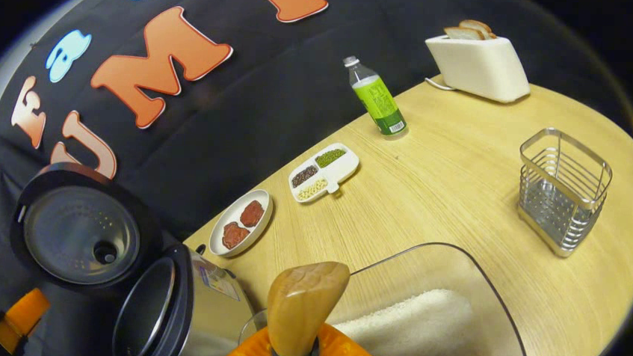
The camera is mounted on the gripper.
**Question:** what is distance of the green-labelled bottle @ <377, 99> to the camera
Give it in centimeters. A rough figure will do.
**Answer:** 43 cm

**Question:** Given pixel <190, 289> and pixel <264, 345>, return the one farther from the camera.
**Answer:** pixel <190, 289>

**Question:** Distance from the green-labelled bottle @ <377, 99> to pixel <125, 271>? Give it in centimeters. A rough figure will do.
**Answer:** 55 cm

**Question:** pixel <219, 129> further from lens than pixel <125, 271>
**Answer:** yep

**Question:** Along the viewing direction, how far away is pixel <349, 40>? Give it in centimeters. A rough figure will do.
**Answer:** 58 cm

